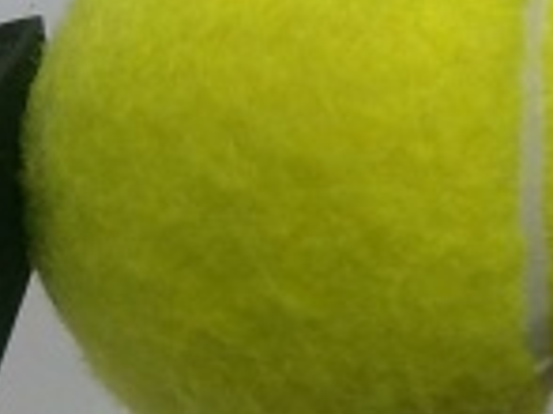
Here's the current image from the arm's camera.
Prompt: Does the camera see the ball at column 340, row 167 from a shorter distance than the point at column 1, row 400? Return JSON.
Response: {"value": true}

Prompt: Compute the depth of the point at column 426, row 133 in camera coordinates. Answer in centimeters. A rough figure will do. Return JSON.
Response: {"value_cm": 7}

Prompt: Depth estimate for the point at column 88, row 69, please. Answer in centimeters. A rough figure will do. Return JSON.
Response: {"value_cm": 8}

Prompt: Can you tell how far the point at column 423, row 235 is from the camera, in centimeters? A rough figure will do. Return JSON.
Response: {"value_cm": 7}

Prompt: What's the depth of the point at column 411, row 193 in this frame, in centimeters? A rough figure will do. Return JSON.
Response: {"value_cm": 7}

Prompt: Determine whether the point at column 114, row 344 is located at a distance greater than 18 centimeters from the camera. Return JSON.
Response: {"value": false}

